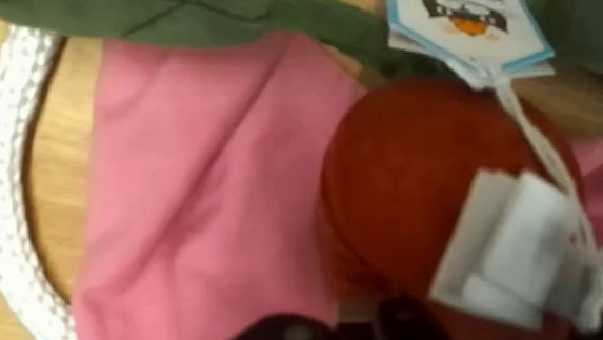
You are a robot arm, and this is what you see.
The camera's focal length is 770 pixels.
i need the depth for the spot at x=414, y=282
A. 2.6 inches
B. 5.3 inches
B
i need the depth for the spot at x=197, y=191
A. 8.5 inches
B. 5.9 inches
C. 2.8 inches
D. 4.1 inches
A
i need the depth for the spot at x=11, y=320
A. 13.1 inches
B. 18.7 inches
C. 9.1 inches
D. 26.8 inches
C
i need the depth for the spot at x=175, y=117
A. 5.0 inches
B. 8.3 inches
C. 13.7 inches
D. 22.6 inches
B
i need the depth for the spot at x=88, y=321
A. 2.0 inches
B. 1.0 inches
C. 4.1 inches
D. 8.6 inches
D
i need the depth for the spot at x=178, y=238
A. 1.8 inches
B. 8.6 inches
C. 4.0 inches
B
